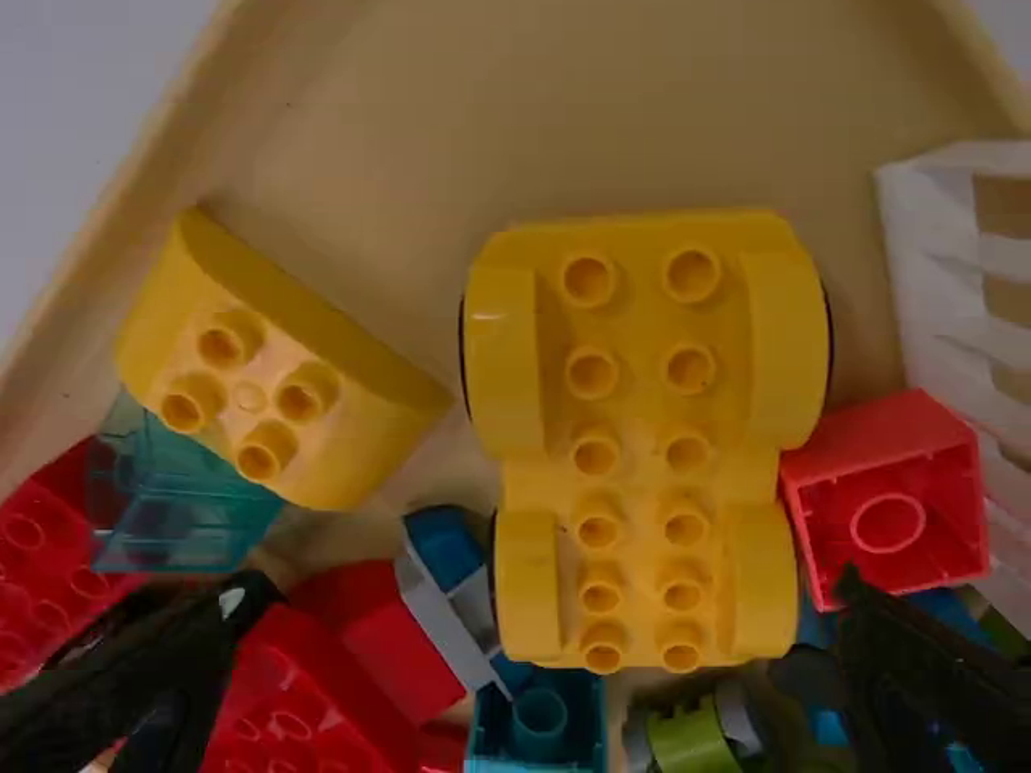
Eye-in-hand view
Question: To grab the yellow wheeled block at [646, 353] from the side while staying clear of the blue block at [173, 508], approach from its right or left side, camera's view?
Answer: Right

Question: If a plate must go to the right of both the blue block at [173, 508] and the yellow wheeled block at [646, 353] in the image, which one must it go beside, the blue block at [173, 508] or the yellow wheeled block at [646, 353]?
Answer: The yellow wheeled block

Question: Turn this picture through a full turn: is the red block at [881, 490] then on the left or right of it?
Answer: Right

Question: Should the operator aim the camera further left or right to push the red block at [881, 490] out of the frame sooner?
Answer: Left

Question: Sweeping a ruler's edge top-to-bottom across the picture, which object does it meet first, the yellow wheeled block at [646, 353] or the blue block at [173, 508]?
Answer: The yellow wheeled block

